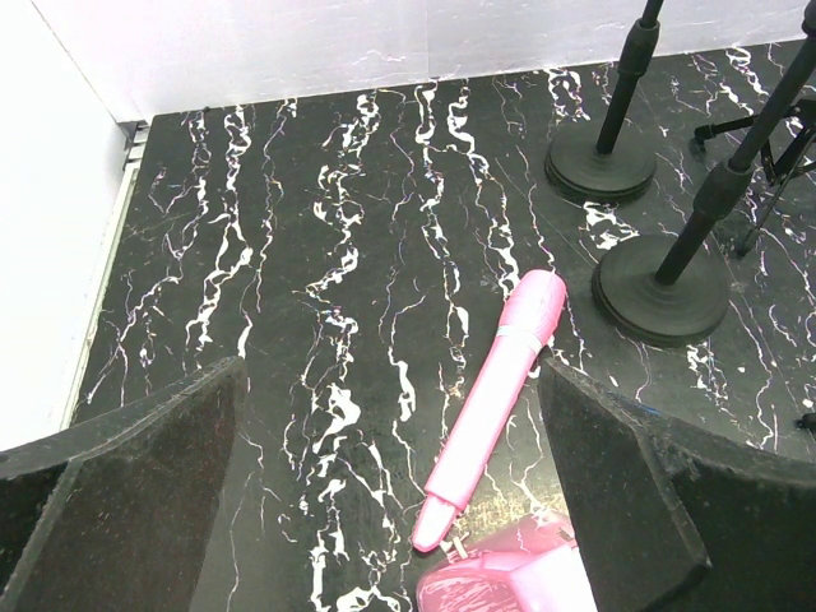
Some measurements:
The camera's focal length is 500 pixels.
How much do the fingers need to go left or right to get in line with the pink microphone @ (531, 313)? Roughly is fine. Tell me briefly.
My estimate is 106 millimeters to the right.
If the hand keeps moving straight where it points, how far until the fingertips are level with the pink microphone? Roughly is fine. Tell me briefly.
The pink microphone is 169 millimeters ahead.
